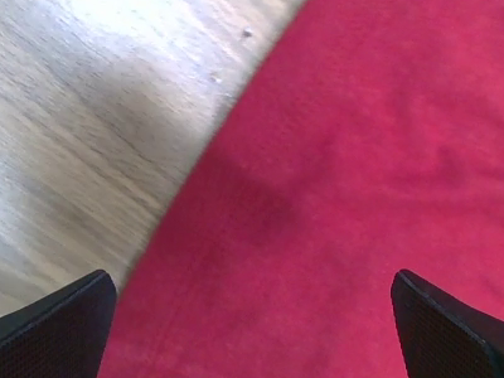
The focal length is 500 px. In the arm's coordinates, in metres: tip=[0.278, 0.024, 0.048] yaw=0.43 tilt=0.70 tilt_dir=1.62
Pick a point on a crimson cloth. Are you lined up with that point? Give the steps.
Crimson cloth: at (456, 117)
Going straight down, the gripper lands at: (225, 250)
Error right in the picture ≈ 0.093 m
Error up in the picture ≈ 0.047 m
Picture right, in the arm's axes = (cos(yaw), sin(yaw)) = (cos(0.43), sin(0.43)) = (0.909, 0.417)
Picture up, in the arm's axes = (-sin(yaw), cos(yaw)) = (-0.417, 0.909)
Move = error right × picture right + error up × picture up = 0.093 × (0.909, 0.417) + 0.047 × (-0.417, 0.909) = (0.065, 0.082) m
Goal = tip + move = (0.278, 0.024) + (0.065, 0.082) = (0.343, 0.106) m
Length of the move = √(0.065² + 0.082²) = 0.105 m
Lined up (within 0.02 m)? 0.105 ≥ 0.02, so no
